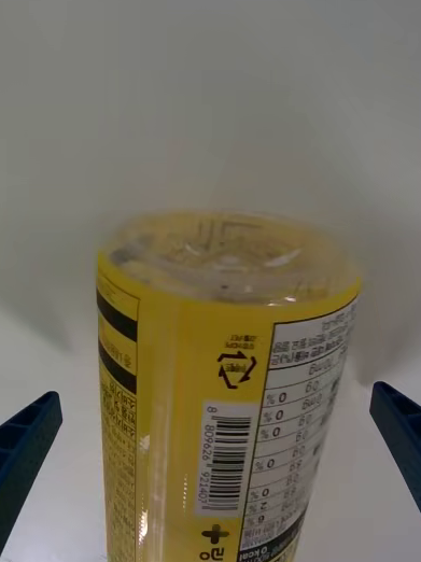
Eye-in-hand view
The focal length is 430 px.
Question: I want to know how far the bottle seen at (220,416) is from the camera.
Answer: 0.083 metres.

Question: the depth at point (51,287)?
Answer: 0.152 metres.

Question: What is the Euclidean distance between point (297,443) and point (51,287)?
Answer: 0.102 metres.

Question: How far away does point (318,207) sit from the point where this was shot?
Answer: 0.124 metres.

